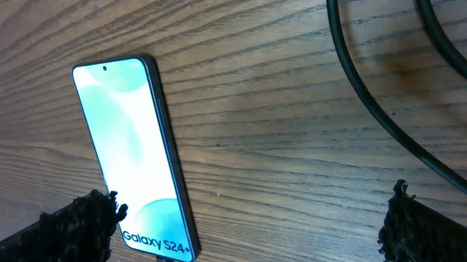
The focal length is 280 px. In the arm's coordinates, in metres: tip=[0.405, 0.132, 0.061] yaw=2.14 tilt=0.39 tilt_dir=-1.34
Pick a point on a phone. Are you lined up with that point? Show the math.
Phone: at (118, 84)
Spot straight below the gripper: (299, 133)
Offset right in the picture ≈ -0.122 m
Offset up in the picture ≈ 0.019 m
Picture right, in the arm's axes = (cos(yaw), sin(yaw)) = (cos(2.14), sin(2.14)) = (-0.539, 0.842)
Picture up, in the arm's axes = (-sin(yaw), cos(yaw)) = (-0.842, -0.539)
Move = offset right × picture right + offset up × picture up = -0.122 × (-0.539, 0.842) + 0.019 × (-0.842, -0.539) = (0.050, -0.113) m
Target = tip + move = (0.405, 0.132) + (0.050, -0.113) = (0.455, 0.019) m
Length of the move = √(0.050² + (-0.113)²) = 0.124 m
Lined up (within 0.02 m)? 0.124 ≥ 0.02, so no
